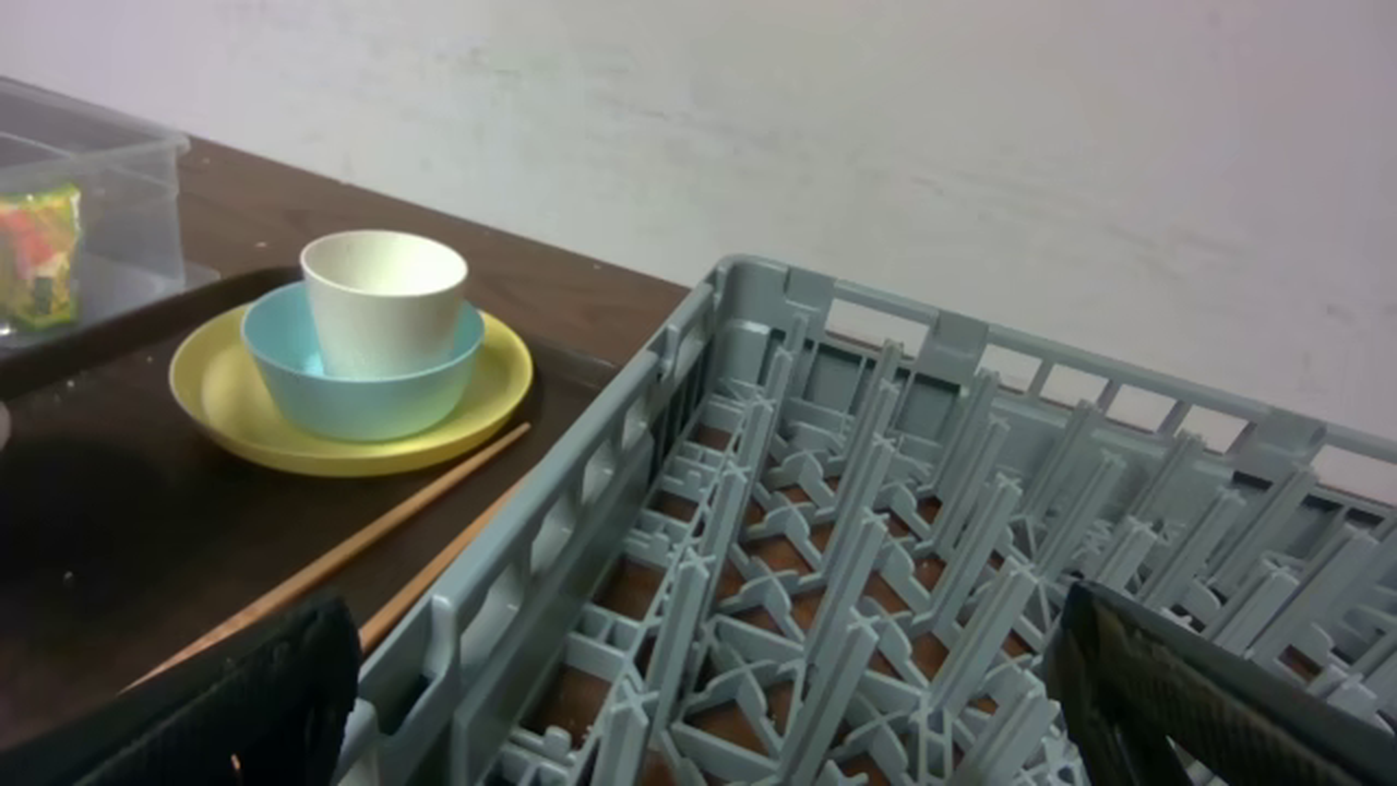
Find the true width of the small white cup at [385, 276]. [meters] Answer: roughly 0.069 meters
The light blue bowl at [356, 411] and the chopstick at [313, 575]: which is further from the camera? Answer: the light blue bowl
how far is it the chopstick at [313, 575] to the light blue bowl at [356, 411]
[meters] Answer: roughly 0.087 meters
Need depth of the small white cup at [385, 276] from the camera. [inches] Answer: roughly 14.5 inches
